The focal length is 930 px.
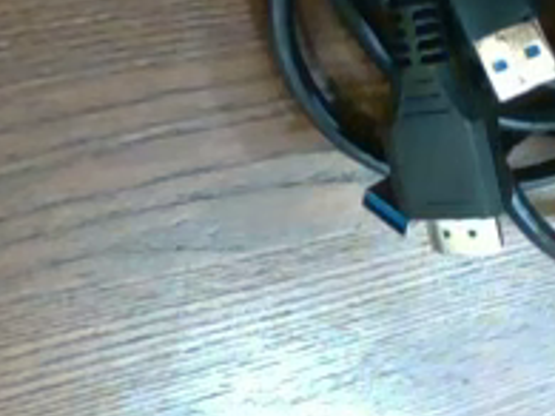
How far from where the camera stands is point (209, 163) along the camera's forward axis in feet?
0.610

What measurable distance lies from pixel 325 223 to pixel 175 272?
3.6 cm

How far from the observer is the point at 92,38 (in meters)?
0.164

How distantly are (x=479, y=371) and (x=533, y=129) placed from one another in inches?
2.85

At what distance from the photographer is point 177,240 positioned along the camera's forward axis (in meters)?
0.188

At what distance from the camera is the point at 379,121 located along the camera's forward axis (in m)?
0.203

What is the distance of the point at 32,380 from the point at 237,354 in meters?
0.045

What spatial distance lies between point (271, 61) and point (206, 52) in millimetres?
15

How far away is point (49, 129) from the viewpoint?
0.546 ft

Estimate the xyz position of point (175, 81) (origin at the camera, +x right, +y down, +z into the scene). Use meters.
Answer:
(-0.020, -0.024, 0.175)

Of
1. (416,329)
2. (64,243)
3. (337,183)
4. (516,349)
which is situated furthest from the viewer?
(516,349)

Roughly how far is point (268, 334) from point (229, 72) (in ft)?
0.202

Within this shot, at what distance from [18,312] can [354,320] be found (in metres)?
0.080

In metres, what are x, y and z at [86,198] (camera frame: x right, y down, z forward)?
(-0.036, -0.002, 0.175)

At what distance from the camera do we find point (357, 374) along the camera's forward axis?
0.227 m

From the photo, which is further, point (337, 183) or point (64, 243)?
point (337, 183)

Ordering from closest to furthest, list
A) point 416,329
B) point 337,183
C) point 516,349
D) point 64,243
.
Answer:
point 64,243, point 337,183, point 416,329, point 516,349

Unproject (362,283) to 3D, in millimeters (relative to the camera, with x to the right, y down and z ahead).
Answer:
(20, 17, 217)

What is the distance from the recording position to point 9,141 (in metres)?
0.164

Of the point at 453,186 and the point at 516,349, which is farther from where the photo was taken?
the point at 516,349

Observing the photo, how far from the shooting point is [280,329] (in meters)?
0.210

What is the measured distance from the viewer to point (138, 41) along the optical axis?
16.9 cm
